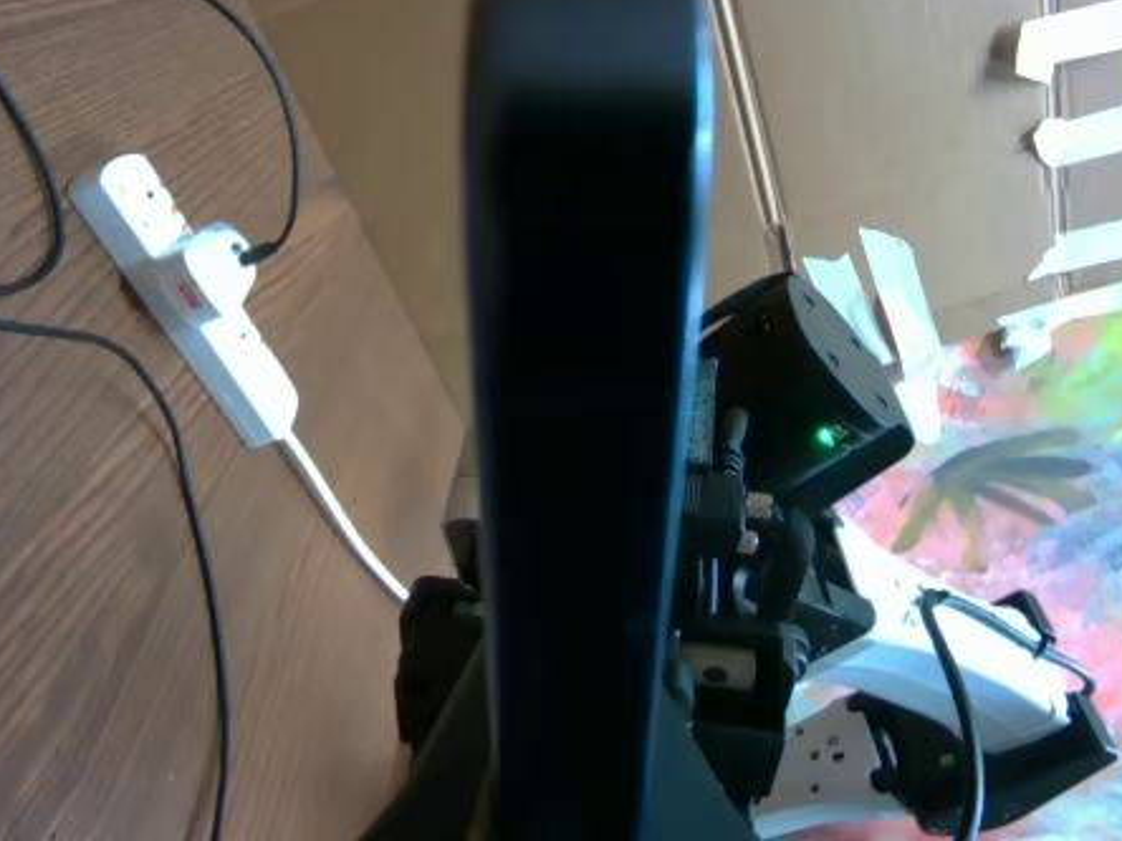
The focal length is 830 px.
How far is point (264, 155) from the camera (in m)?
0.728
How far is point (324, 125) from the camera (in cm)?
86.4
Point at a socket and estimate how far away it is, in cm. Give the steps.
Pixel: (180, 263)
Opposite edges: (116, 160), (294, 415)
Apparent span = sqrt((294 - 116)^2 + (415 - 160)^2) = 311 px
True span: about 20.0 cm
Depth = focal length * true span / apparent span = 830 * 20.0 / 311 = 53.4 cm
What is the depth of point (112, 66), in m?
0.555
